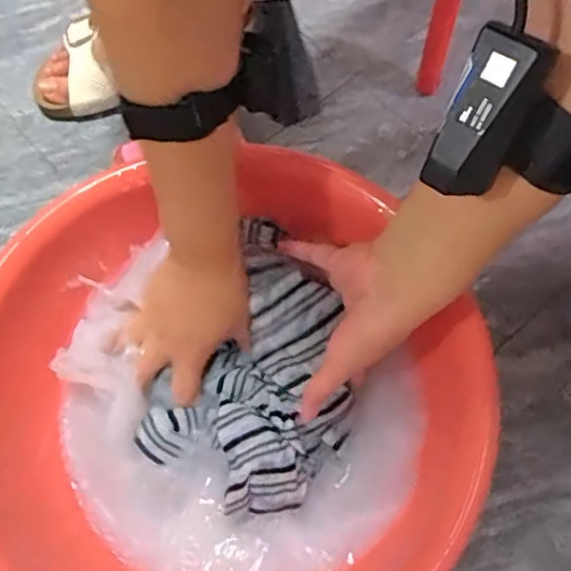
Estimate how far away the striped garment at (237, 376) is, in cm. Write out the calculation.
Edges: (280, 227), (154, 461)
Physical size: about 20.5 cm
Size in the image = sqrt((280 - 154)^2 + (461 - 227)^2) = 266 px
Focal length: about 600 px
Distance from the camera = focal length * physical size / size in the image = 600 * 20.5 / 266 = 46.2 cm
